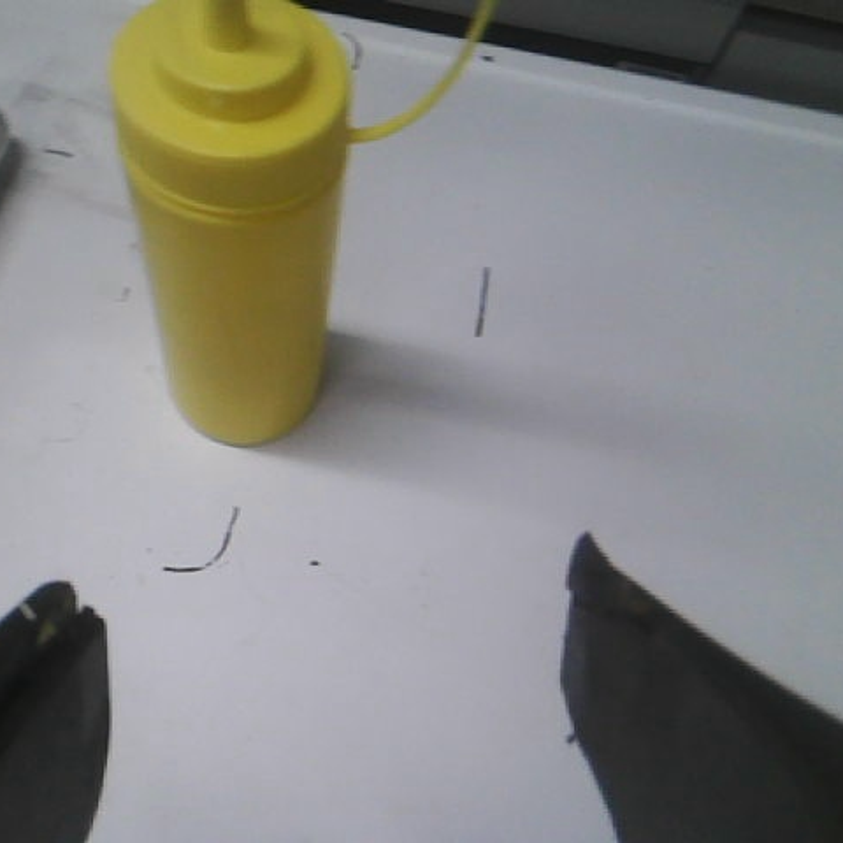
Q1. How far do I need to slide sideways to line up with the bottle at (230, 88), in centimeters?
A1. 2.3 left

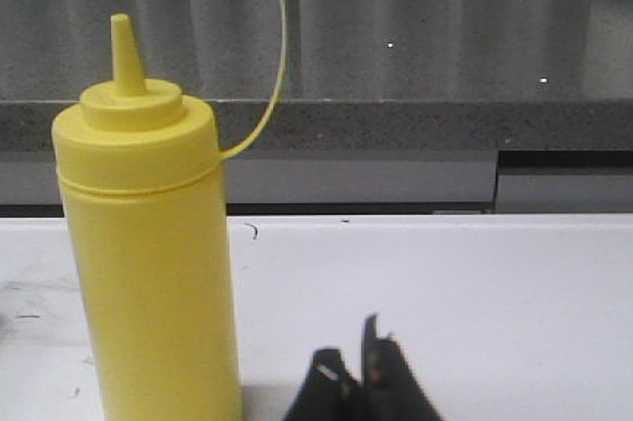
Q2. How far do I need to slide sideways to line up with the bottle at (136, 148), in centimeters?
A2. 8.0 left

